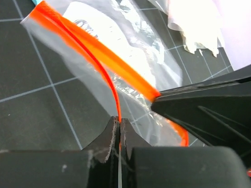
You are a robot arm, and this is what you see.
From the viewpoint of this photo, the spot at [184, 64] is 44.9 centimeters away.
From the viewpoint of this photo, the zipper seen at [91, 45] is 11.9 centimeters away.
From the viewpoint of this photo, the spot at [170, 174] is 3.1 centimeters away.
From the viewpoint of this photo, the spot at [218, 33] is 57.9 centimeters away.
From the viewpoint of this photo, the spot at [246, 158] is 13.2 centimeters away.
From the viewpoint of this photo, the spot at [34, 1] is 27.4 centimeters away.
